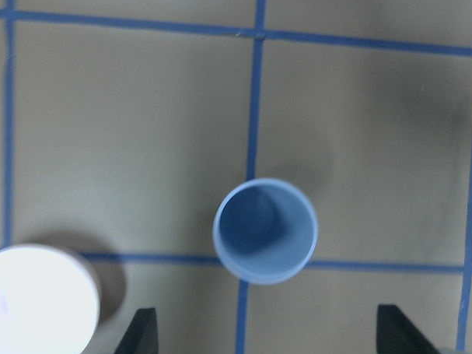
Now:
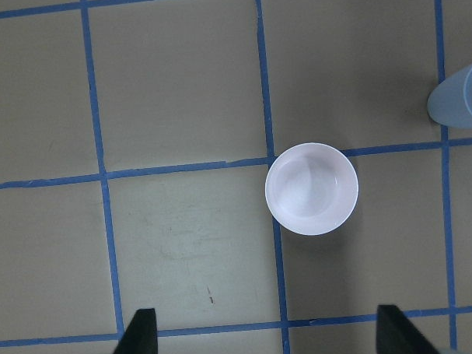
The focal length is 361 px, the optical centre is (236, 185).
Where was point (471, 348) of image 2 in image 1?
out of view
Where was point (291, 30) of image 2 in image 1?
[56, 82]
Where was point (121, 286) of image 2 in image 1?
out of view
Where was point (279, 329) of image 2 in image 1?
out of view
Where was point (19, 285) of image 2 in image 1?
out of view
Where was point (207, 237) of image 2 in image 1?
out of view
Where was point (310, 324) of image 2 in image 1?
out of view
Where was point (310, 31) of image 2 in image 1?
[83, 87]
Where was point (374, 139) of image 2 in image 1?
[154, 245]
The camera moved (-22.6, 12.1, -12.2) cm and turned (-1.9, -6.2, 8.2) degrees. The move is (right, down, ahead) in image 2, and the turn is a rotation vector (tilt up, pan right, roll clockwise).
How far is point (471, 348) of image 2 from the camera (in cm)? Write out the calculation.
Same point in image 1: out of view, so can't triangulate
Estimated depth: about 51.7 cm
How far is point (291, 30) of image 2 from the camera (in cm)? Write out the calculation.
Same point in image 1: (56, 82)
Lens distortion: small
Without the rotation = (56, 82) rotated by (1.9, 6.2, -8.2) degrees = (88, 97)
Parallax in x = 88 - 291 = -203 px
Pixels from centre = 88 - 236 = -148 px
Depth = (focal length * move right - pixels from centre * move ahead) / parallax = (361 * (-22.6) - (-148) * (-12.2)) / (-203) = (-8158.6 - 1805.6) / (-203) = -9964.2 / (-203) = 49.1 cm
